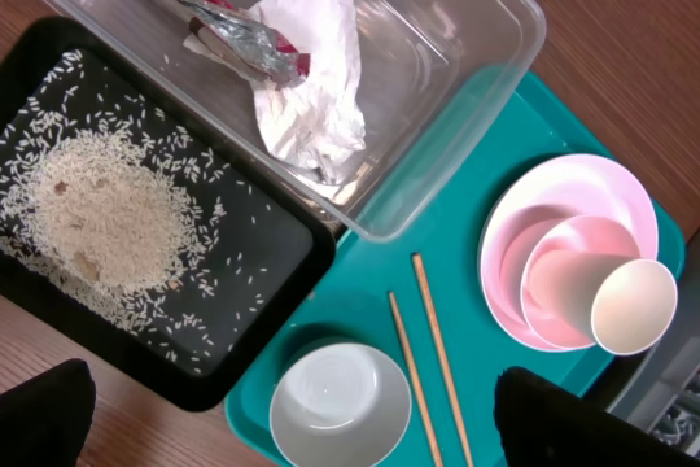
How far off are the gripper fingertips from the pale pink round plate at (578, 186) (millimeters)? 406 millimeters
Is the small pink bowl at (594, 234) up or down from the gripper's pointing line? down
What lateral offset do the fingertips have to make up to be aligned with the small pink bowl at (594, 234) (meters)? 0.262 meters to the right
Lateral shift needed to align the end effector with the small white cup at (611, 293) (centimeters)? 24.0 centimeters to the right
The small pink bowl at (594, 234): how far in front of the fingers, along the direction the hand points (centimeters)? 26.0 centimeters
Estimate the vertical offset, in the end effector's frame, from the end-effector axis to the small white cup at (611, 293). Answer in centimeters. 10.8 centimeters down
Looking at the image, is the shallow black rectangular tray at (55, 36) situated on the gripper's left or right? left
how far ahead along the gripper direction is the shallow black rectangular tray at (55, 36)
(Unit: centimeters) 27.4 centimeters
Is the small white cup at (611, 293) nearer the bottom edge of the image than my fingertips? no
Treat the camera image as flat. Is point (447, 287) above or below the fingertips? above
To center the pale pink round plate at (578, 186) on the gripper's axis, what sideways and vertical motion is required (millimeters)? 264 millimeters to the right, then 59 millimeters down
